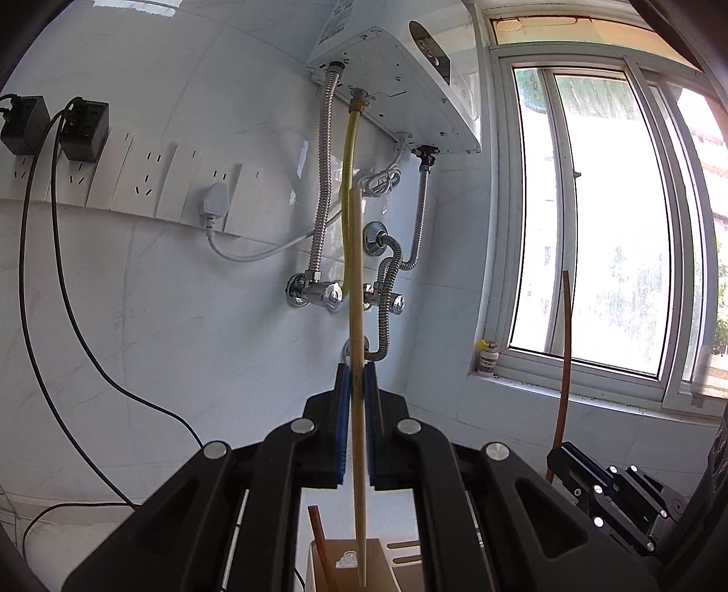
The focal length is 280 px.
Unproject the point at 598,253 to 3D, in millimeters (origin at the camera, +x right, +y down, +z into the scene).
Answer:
(592, -130, 500)

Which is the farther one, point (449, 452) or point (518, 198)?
point (518, 198)

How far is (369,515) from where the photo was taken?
1.209ft

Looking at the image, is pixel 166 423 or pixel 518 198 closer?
pixel 166 423

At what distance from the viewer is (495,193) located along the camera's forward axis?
59.4 centimetres

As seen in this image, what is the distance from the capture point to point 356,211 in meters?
0.14

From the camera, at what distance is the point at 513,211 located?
1.958 ft

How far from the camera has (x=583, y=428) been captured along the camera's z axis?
39.6 cm

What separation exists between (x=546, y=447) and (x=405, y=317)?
0.44m

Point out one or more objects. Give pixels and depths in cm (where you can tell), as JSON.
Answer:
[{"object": "window", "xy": [591, 218]}, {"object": "pale wooden chopstick", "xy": [356, 283], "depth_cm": 13.2}, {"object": "brown chopstick", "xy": [318, 542], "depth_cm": 15.0}, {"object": "cream utensil holder", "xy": [380, 563]}]

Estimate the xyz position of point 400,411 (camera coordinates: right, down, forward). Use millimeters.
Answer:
(13, 35, 88)

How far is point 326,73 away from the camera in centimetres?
28.0

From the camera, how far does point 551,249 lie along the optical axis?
0.56 metres

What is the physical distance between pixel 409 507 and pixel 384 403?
0.45 meters

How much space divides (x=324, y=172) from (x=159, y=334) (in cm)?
29.1

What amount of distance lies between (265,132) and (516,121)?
70.0 centimetres

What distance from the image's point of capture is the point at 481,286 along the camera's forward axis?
578 mm

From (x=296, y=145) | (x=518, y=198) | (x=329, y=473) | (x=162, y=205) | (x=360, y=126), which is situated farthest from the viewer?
(x=518, y=198)
